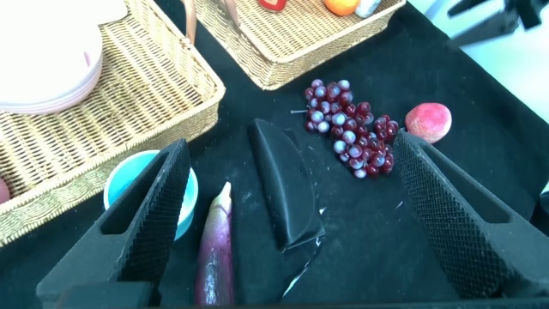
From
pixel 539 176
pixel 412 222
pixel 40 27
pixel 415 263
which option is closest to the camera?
pixel 40 27

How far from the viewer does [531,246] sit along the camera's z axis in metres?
0.072

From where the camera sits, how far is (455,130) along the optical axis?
53.8 cm

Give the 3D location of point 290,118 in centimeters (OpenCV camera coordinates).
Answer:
(3.4, -5.7, 44.6)

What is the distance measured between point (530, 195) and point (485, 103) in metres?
0.209

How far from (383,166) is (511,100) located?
478 millimetres

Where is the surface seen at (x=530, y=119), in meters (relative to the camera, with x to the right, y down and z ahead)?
(0.592, -0.076, 0.621)

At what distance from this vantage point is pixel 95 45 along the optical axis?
1.012ft

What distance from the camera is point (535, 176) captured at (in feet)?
1.767

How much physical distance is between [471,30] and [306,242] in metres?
0.344

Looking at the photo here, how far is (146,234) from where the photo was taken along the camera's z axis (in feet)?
0.266

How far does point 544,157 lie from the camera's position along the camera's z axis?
0.572m

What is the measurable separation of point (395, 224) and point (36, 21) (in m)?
0.534

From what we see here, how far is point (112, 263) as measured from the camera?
0.067 metres

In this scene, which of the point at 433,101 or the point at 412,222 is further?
the point at 433,101

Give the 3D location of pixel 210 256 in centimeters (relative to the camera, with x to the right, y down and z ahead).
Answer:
(-6.1, 10.8, 28.9)

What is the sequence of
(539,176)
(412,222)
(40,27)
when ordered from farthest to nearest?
(539,176) > (412,222) > (40,27)

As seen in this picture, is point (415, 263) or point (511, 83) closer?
point (415, 263)

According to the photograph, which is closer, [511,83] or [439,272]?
[439,272]

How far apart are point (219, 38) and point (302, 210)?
0.321 meters

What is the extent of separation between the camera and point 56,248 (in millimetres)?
286

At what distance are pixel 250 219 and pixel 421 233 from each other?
263 mm

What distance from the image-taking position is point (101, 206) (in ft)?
1.032
